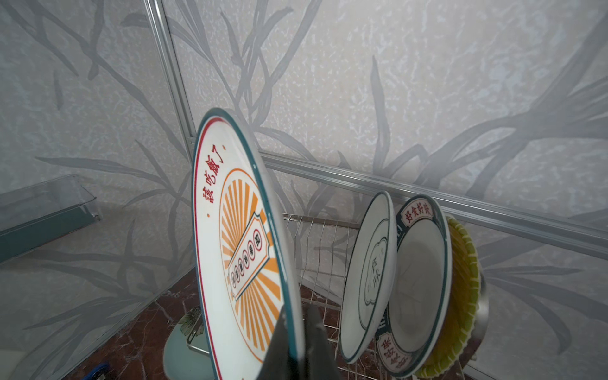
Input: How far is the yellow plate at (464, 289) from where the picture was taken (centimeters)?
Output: 20.1 cm.
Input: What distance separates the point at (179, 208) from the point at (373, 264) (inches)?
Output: 27.4 in.
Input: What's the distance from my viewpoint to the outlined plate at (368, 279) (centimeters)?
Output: 30.2 cm.
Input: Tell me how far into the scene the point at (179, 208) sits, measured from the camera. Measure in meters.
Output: 0.760 m.
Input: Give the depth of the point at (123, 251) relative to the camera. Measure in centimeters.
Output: 64.0 cm.
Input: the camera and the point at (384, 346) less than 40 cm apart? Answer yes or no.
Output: Yes.
